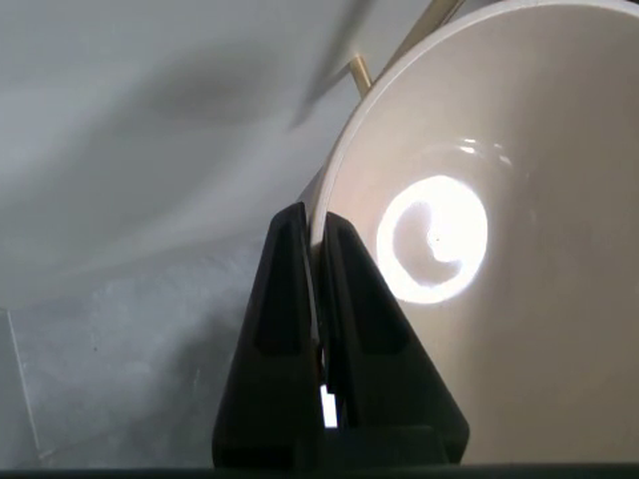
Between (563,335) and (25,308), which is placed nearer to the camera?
(563,335)

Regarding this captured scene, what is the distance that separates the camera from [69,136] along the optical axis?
0.217m

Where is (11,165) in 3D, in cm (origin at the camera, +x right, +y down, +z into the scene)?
(-17.0, -4.1, 22.1)

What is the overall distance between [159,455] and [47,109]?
70.0cm

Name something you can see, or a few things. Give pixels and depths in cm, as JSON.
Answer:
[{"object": "bowl", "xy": [521, 228], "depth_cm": 19.0}]

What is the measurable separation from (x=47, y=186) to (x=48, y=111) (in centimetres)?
9.3

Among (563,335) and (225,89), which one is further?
(225,89)

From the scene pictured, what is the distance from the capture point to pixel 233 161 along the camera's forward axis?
340 millimetres

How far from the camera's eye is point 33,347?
0.679 m

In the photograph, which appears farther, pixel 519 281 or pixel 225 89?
pixel 225 89

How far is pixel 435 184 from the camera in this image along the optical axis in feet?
0.596

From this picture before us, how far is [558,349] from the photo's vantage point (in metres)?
0.179

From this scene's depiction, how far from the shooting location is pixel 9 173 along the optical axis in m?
0.230

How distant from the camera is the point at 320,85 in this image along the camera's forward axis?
0.269m

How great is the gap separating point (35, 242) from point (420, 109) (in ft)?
1.143

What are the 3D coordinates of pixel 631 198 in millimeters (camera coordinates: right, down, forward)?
(114, -15, 168)

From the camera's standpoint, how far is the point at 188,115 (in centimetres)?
24.4

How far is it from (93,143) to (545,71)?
0.219m
